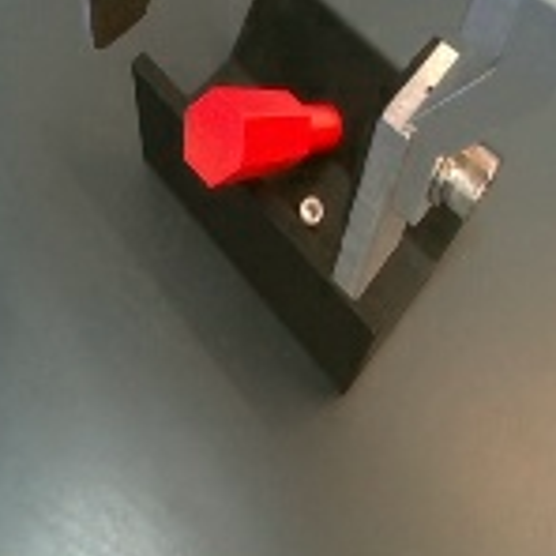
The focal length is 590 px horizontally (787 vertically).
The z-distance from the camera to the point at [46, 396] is 9 in.
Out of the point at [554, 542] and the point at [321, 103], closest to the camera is the point at [554, 542].
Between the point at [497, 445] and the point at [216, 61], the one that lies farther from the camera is the point at [216, 61].
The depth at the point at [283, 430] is 9 in.
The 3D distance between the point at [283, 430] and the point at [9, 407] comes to 4 in.
